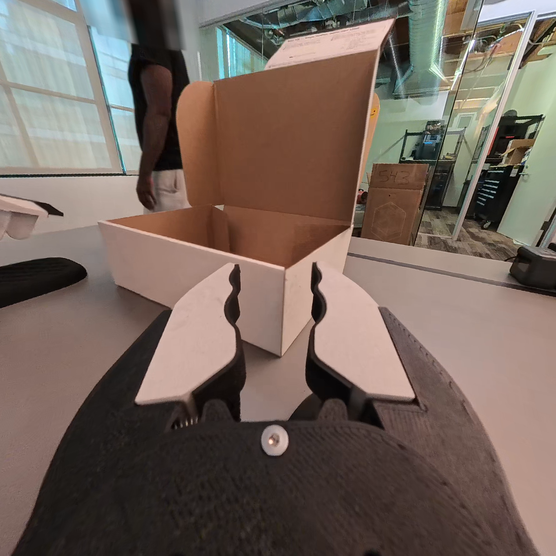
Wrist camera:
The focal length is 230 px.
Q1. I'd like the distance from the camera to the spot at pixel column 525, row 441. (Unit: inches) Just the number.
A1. 7.2

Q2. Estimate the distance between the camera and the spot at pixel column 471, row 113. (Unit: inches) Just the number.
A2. 171.6

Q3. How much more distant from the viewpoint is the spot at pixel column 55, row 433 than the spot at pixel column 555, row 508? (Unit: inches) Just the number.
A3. 1.1

